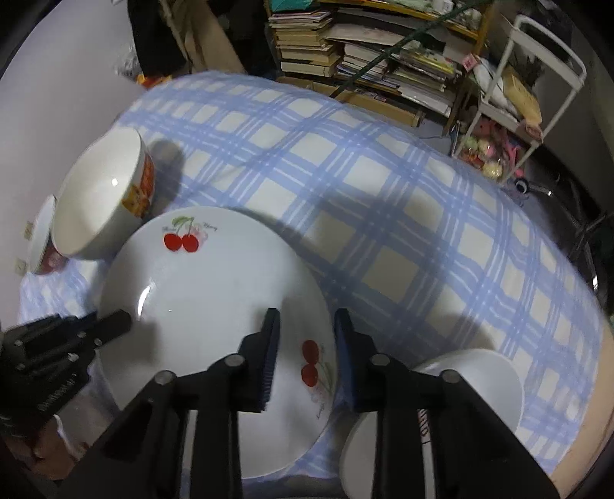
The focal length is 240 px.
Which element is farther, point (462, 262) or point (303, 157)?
point (303, 157)

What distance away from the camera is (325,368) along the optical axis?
4.66 inches

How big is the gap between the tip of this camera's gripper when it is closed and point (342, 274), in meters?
0.04

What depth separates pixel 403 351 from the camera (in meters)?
0.13

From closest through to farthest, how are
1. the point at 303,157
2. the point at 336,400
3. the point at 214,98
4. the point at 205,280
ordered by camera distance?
the point at 336,400 → the point at 205,280 → the point at 303,157 → the point at 214,98

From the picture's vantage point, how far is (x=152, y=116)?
247 mm

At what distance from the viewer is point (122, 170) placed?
182 millimetres

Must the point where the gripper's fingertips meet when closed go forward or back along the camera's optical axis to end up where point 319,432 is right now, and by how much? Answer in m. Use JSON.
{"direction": "back", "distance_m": 0.024}

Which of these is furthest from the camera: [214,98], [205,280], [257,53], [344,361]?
[257,53]

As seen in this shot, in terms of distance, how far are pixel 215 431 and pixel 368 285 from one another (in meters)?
0.12

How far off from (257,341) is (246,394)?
0.095 feet

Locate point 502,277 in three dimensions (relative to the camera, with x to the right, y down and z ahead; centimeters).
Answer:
(15.5, 1.8, 13.8)

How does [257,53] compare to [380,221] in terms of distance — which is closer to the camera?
[380,221]

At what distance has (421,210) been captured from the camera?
0.518 ft

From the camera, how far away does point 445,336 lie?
133mm

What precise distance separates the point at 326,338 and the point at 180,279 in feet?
0.38

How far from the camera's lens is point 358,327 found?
0.462ft

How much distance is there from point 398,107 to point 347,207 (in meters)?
0.78

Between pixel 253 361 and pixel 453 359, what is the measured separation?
0.293 ft

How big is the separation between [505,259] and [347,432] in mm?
178

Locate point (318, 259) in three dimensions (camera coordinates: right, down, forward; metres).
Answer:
(0.008, 0.003, 0.159)

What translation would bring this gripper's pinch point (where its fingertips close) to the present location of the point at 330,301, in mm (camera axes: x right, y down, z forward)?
(14, -7, 21)

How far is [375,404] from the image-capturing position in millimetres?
63

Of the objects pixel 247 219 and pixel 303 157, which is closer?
pixel 247 219

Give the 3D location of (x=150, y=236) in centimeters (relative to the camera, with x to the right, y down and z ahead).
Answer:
(-11.7, -1.4, 15.0)

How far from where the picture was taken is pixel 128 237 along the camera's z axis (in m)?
0.16

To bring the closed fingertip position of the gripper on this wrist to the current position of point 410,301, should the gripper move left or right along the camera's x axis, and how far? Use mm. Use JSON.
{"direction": "right", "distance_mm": 66}
